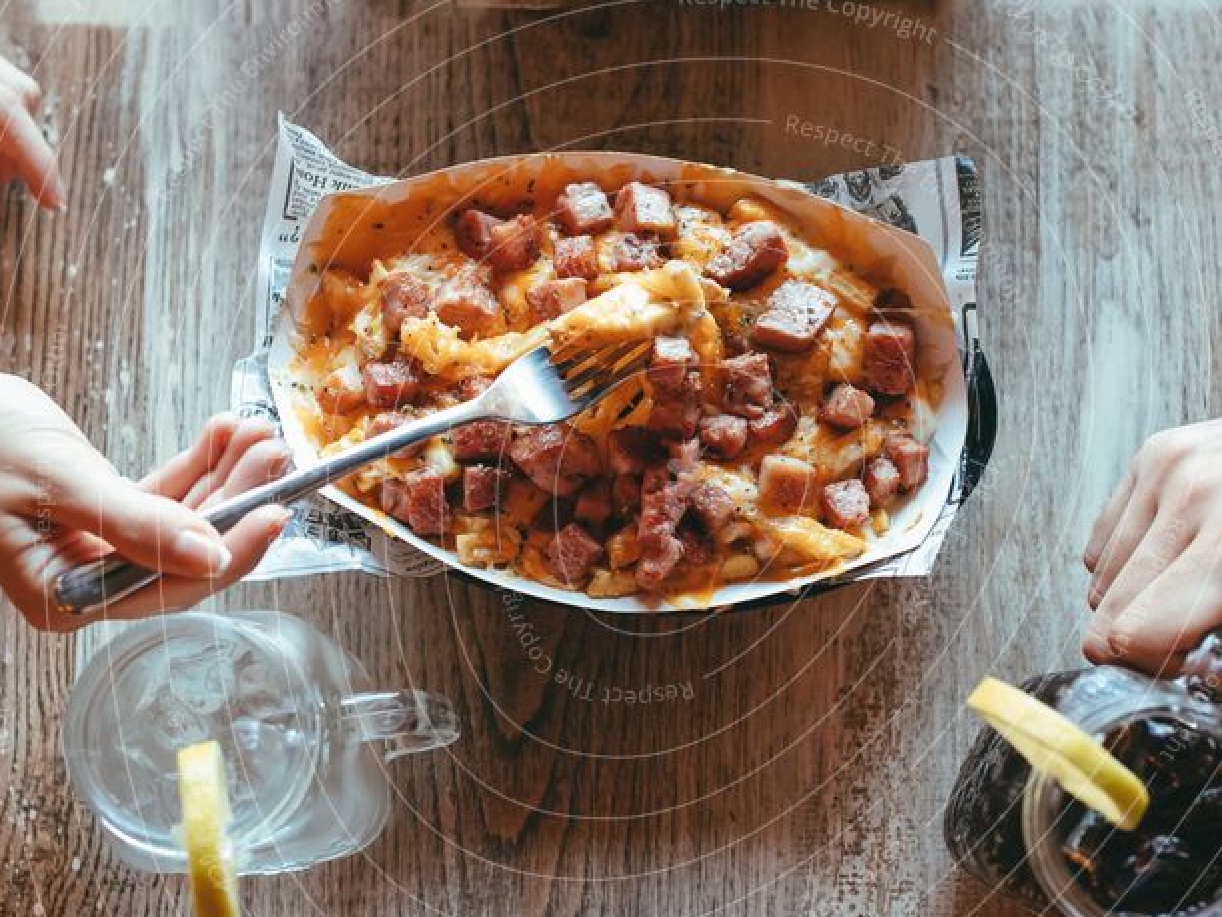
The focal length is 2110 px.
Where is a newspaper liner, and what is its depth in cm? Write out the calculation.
Location: (867, 194)
Opposite edges: (232, 380), (975, 344)
Size in pixels = √((975 − 232)² + (380 − 344)²) = 744 px
Real size ≈ 23.1 cm
Distance = focal length × real size / size in pixels = 2110 × 23.1 / 744 = 65.5 cm
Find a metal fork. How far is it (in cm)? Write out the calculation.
Location: (504, 398)
Opposite edges: (54, 596), (647, 338)
Size in pixels = √((647 − 54)² + (596 − 338)²) = 647 px
Real size ≈ 19.3 cm
Distance = focal length × real size / size in pixels = 2110 × 19.3 / 647 = 62.9 cm
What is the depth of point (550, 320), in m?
0.640
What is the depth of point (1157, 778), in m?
0.598
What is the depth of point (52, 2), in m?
0.702
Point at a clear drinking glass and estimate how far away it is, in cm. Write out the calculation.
Location: (260, 732)
Opposite edges: (68, 724), (456, 740)
Size in pixels = √((456 − 68)² + (740 − 724)²) = 388 px
Real size ≈ 11.8 cm
Distance = focal length × real size / size in pixels = 2110 × 11.8 / 388 = 64.2 cm
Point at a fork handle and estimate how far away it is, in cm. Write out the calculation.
Location: (234, 510)
Opposite edges: (54, 602), (478, 398)
Size in pixels = √((478 − 54)² + (602 − 398)²) = 471 px
Real size ≈ 13.8 cm
Distance = focal length × real size / size in pixels = 2110 × 13.8 / 471 = 61.8 cm
